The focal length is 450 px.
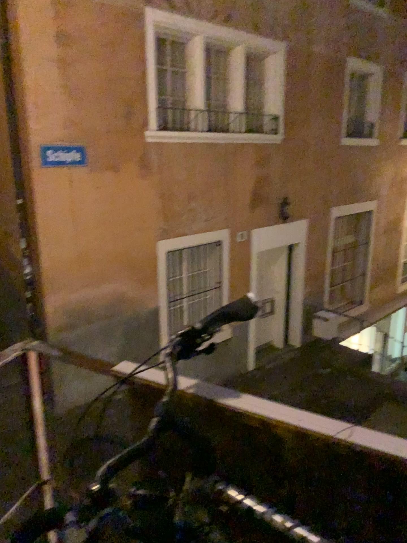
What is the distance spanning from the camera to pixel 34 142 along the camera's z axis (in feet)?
14.5

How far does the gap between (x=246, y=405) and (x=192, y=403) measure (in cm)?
12

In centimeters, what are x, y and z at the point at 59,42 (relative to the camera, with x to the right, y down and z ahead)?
(-141, -219, 439)

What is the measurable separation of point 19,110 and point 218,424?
4.24 m

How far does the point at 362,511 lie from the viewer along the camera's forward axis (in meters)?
0.84

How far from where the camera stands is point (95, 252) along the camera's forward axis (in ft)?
16.4

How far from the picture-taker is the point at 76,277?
16.1ft

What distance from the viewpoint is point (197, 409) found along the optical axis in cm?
97

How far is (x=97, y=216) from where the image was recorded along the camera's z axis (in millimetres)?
4973

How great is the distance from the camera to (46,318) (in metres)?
4.87

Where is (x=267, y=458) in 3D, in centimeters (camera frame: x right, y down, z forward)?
(14, 41, 95)

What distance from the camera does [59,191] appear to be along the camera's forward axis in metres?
4.67

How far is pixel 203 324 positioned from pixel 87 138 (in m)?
4.32

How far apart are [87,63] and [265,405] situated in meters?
4.61

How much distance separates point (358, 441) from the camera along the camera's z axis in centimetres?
79

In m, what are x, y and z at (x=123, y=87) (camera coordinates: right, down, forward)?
(-0.88, -1.98, 4.96)

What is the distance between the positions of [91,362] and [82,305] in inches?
160
